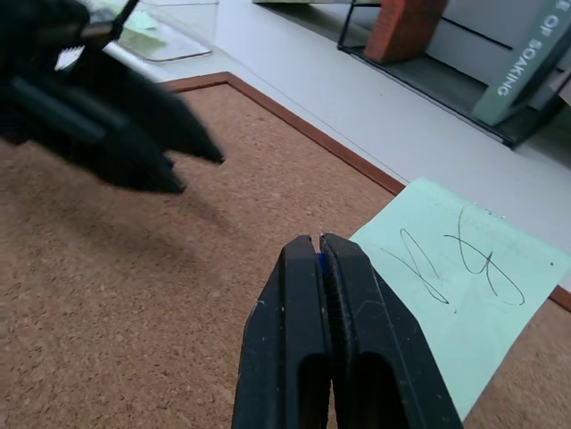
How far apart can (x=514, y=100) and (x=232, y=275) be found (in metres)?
0.428

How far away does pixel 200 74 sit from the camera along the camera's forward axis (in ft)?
1.196

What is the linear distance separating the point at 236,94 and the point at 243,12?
1.067 ft

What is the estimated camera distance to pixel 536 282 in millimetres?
129

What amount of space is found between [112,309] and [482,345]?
0.142 m

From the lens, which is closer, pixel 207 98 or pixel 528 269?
pixel 528 269

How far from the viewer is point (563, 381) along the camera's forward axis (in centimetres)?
18.0

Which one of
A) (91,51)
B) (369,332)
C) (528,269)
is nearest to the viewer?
(369,332)

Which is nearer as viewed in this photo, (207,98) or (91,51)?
(91,51)

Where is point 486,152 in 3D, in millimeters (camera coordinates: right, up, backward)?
(236, 71, -394)

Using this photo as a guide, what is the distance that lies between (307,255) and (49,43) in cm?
14.2

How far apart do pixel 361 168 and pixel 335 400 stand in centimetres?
23.4

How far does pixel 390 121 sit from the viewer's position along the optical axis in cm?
39.0

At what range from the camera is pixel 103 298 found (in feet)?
0.503

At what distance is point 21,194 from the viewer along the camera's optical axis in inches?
7.24

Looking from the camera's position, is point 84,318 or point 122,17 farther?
point 122,17

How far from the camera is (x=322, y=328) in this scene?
0.063 meters

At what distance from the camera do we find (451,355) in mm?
100

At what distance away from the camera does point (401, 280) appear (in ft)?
0.376

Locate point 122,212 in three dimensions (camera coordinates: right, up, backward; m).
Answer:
(-0.087, 0.001, -0.191)

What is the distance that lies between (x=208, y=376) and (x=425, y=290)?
0.297ft

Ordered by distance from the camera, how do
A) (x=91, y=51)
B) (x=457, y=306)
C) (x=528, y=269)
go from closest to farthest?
1. (x=457, y=306)
2. (x=528, y=269)
3. (x=91, y=51)

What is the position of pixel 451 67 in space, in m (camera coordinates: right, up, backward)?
(0.302, 0.260, -0.610)
